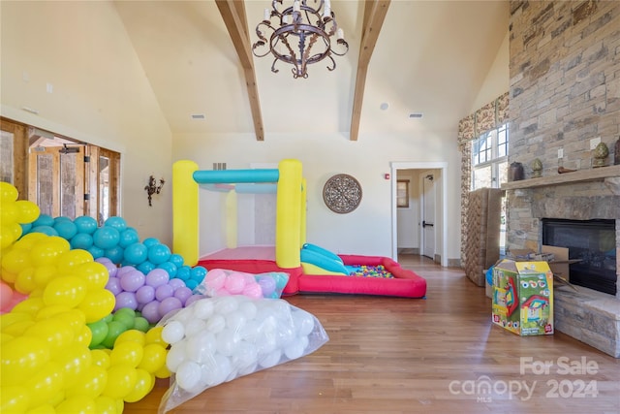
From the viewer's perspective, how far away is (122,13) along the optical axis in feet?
12.9

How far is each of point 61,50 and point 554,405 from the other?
549 centimetres

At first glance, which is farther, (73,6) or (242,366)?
(73,6)

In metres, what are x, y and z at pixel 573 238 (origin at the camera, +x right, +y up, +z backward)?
(2.72, -0.32, -2.78)

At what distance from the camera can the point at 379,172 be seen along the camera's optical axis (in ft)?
18.0

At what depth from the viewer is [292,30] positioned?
222cm

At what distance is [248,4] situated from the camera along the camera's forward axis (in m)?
3.74

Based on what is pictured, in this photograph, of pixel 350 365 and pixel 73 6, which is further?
pixel 73 6

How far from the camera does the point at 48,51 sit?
3010 millimetres

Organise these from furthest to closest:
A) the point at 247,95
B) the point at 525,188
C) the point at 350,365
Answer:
the point at 247,95 → the point at 525,188 → the point at 350,365

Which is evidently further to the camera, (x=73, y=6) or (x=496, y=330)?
(x=73, y=6)

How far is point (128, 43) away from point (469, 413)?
5901mm

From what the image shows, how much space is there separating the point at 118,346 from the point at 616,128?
13.4ft

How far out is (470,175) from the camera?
4.93 meters

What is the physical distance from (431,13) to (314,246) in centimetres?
389

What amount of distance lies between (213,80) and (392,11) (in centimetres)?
301

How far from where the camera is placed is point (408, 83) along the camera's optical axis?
4.65 m

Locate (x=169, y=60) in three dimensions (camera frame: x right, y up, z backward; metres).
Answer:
(-2.32, 2.41, -4.42)

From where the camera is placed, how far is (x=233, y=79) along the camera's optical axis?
4.64 meters

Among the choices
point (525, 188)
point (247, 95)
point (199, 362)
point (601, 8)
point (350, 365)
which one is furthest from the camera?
point (247, 95)

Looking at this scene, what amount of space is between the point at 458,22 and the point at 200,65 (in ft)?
13.1

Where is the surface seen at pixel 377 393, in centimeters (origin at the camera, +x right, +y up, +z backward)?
(41, -113, -163)

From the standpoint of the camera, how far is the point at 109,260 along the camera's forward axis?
237 centimetres
